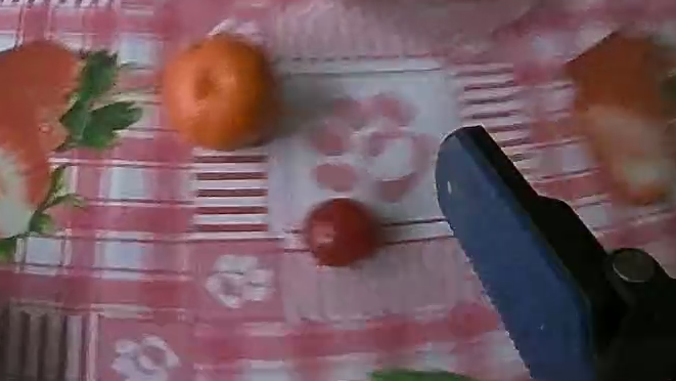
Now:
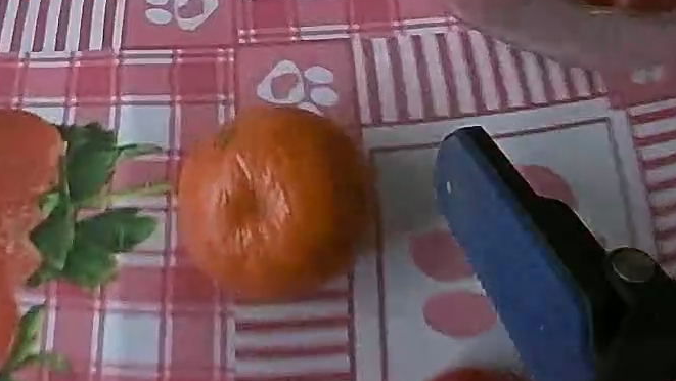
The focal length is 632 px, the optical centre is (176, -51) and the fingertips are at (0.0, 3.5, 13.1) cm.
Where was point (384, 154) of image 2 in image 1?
[289, 77]
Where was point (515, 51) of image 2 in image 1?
[379, 24]
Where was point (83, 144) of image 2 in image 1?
[95, 63]
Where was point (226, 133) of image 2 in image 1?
[190, 60]
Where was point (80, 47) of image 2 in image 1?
[92, 2]
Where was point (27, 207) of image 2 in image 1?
[57, 102]
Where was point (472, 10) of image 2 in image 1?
out of view
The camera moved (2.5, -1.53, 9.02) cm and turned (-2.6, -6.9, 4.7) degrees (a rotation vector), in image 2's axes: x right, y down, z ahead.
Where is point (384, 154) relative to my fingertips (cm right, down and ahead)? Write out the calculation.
Match in image 1: (289, 77)
Lens distortion: too large to triangulate
Estimated depth ~ 13.9 cm
Right of the camera ~ 4.9 cm
Down from the camera ~ 4.9 cm
Offset = (right, down, depth) - fingertips = (4.9, 4.9, 13.9) - (0.0, 3.5, 13.1) = (4.9, 1.4, 0.8) cm
Between the fingers? maybe
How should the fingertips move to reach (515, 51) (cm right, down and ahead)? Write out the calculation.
Match in image 1: (379, 24)
Lens distortion: too large to triangulate
Estimated depth ~ 14.8 cm
Right of the camera ~ 8.9 cm
Down from the camera ~ 2.7 cm
Offset = (right, down, depth) - fingertips = (8.9, 2.7, 14.8) - (0.0, 3.5, 13.1) = (8.9, -0.8, 1.7) cm
Between the fingers? no
